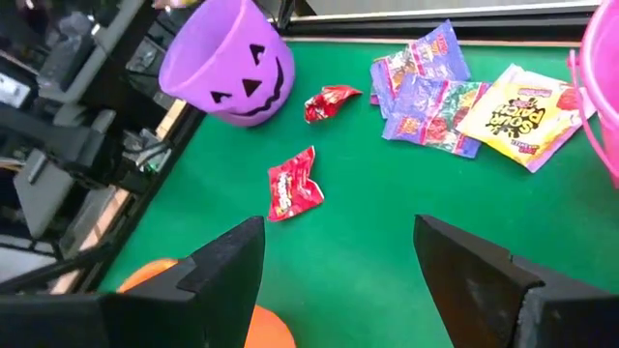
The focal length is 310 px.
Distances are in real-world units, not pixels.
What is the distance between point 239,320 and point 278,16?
56.4cm

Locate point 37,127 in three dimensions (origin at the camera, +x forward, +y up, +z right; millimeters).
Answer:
(469, 72, -418)

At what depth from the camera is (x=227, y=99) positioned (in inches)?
15.36

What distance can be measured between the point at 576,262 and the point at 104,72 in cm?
99.0

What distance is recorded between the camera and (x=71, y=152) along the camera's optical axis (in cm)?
48.1

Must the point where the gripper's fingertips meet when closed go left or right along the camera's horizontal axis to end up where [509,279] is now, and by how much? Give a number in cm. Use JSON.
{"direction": "right", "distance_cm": 2.9}

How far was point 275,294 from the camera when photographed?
342 millimetres

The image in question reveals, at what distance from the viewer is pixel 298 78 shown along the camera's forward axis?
486mm

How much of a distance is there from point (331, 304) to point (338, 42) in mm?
359

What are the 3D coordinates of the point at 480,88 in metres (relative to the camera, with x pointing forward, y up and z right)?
(0.290, 0.080, 0.153)

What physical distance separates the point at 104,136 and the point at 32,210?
1.824 feet

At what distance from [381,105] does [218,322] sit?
0.325 m

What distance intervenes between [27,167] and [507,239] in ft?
4.704

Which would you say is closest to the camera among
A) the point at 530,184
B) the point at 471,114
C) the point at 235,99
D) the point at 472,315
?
the point at 472,315

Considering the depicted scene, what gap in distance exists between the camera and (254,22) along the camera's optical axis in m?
0.366

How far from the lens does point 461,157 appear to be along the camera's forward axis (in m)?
0.285

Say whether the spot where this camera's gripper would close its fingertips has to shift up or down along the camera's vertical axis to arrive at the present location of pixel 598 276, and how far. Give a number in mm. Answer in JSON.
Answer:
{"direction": "down", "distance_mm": 47}

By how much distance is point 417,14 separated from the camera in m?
0.374

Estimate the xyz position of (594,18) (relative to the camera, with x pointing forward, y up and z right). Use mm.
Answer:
(154, 77, 137)

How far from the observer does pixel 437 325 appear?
0.241 m

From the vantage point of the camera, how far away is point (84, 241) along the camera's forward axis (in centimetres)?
72.4

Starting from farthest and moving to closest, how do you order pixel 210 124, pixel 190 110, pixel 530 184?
pixel 190 110
pixel 210 124
pixel 530 184

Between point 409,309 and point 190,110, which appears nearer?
point 409,309

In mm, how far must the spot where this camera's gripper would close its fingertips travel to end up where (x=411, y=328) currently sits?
188

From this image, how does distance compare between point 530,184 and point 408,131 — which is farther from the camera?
point 408,131

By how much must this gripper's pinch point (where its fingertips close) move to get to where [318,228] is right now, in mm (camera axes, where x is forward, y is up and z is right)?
(236, -40, -6)
